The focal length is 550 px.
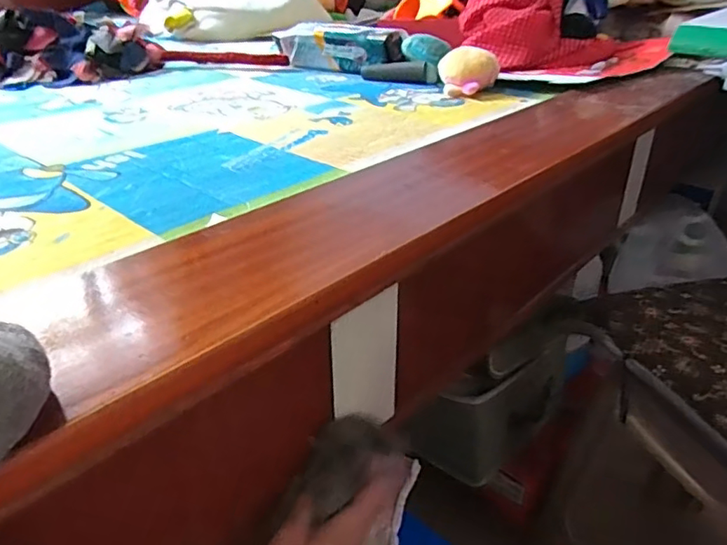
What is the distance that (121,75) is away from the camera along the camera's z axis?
91.8 cm

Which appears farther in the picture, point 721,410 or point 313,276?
point 721,410

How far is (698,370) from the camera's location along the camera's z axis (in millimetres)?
541

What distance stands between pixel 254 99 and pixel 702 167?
3.298 feet

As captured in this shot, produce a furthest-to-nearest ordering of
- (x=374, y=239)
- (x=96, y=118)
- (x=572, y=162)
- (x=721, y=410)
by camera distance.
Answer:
(x=96, y=118), (x=572, y=162), (x=721, y=410), (x=374, y=239)

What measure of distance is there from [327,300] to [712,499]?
1.446 ft

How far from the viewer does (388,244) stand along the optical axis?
39.7 centimetres

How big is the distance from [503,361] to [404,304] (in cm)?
31.7

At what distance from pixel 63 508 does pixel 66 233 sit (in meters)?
0.249

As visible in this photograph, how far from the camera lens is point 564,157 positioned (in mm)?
562

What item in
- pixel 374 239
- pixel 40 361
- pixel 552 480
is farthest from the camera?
pixel 552 480

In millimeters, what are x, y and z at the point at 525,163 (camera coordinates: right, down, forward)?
(160, -108, 548)

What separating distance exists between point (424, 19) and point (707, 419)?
32.53 inches

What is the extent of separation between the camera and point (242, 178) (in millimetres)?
555

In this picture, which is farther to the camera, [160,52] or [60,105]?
[160,52]

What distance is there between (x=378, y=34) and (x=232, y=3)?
45.8 centimetres

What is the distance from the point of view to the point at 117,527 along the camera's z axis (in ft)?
1.029

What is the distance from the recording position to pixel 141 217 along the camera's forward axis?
18.93 inches

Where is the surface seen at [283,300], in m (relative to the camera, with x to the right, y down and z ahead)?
(-0.049, 0.017, 0.338)

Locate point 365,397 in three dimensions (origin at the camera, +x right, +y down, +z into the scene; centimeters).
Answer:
(0.2, 10.9, 48.2)

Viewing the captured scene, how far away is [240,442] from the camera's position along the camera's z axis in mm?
367

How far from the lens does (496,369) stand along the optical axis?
732 mm

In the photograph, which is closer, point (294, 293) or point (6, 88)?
point (294, 293)
